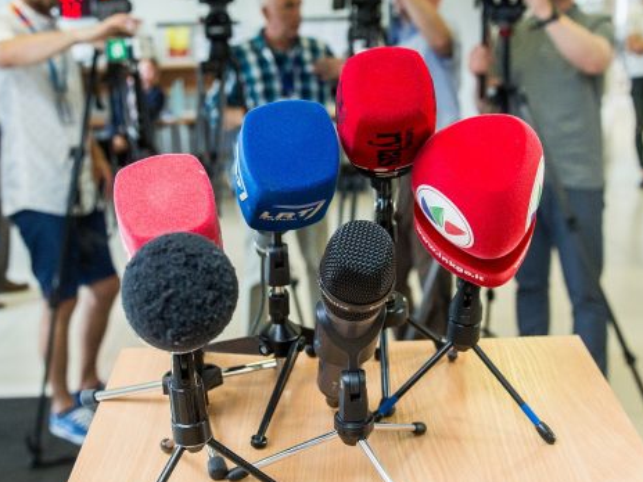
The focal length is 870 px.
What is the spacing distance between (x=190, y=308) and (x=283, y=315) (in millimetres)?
353

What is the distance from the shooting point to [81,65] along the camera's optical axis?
108 inches

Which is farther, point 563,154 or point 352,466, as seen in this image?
point 563,154

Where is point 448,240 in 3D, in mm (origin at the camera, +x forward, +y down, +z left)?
(1035, -1, -153)

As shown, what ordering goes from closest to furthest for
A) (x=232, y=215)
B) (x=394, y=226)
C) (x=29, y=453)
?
(x=394, y=226), (x=29, y=453), (x=232, y=215)

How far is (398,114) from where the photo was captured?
108 centimetres

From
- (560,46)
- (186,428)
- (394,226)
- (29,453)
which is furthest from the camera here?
(29,453)

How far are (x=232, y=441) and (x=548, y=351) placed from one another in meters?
0.53

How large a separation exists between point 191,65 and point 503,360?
6.26 m

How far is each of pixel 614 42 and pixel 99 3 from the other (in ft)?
4.86

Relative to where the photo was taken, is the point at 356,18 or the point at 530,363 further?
the point at 356,18

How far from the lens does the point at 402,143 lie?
110 cm

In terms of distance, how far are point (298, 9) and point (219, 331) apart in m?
2.29

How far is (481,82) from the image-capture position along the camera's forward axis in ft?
7.99

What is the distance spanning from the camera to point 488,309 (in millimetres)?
2796

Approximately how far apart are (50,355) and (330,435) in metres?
1.61

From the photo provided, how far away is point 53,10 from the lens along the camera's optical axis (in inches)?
108

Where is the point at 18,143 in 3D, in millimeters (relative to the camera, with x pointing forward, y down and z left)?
(2473, -276, 851)

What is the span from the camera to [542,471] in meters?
1.07

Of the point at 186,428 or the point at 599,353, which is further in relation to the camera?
the point at 599,353

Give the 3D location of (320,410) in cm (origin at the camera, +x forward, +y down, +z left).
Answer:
(121, 24, 0)

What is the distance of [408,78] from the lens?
42.9 inches

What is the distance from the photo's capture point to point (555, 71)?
2401 mm
